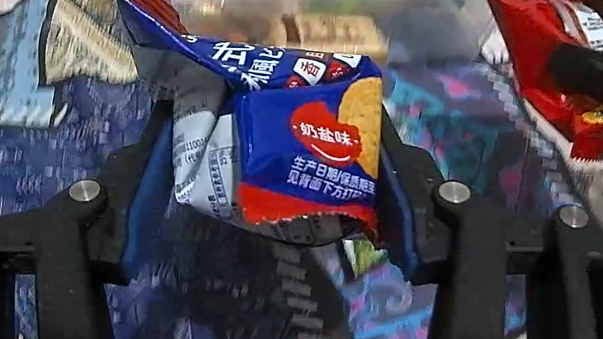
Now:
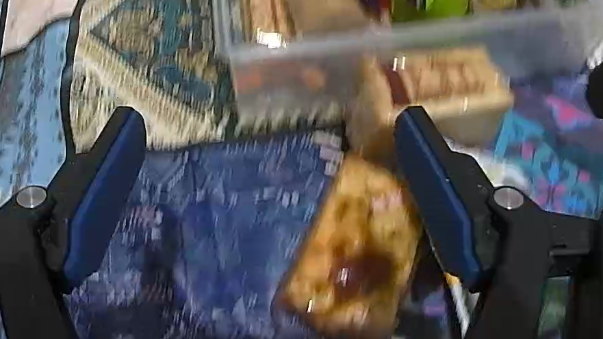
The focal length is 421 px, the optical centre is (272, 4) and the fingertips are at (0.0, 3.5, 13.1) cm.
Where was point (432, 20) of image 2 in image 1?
out of view
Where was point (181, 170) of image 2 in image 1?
[128, 97]
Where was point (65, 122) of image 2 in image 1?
[40, 59]
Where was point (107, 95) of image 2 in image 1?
[76, 42]
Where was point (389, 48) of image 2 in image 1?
[288, 1]
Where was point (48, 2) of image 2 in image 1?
out of view
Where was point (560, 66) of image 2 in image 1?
[453, 52]
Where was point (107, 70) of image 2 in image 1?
[78, 25]
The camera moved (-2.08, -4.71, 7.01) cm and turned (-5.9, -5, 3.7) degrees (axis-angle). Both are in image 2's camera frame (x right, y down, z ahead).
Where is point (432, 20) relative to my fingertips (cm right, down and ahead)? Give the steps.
In image 1: out of view, so can't triangulate
Depth by eye ≈ 22.3 cm
Right of the camera ≈ 9.0 cm
Down from the camera ≈ 0.9 cm
From the fingertips = (right, down, depth) - fingertips = (9.0, 0.9, 22.3) - (0.0, 3.5, 13.1) = (9.0, -2.6, 9.2) cm
Would the fingertips close on that exact spot? no
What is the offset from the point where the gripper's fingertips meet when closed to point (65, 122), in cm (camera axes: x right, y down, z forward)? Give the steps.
In image 1: (40, 59)
Lens distortion: significant, but it mostly cancels in the depth
Without the rotation = (40, 59) rotated by (5.9, 5, -3.7) degrees = (90, 27)
Parallax in y = 27 - 122 = -95 px
Pixels from centre = 27 - 4 = 23 px
Depth = (focal length × move down - pixels from centre × move ahead) / parallax = (421 × (-4.71) - 23 × 7.01) / (-95) = (-1982.91 - 161.23) / (-95) = -2144.14 / (-95) = 22.6 cm
Right of the camera ≈ -12.6 cm
Down from the camera ≈ 7.1 cm
From the fingertips = (right, down, depth) - fingertips = (-12.6, 7.1, 22.6) - (0.0, 3.5, 13.1) = (-12.6, 3.6, 9.5) cm
Would the fingertips close on that exact spot? no
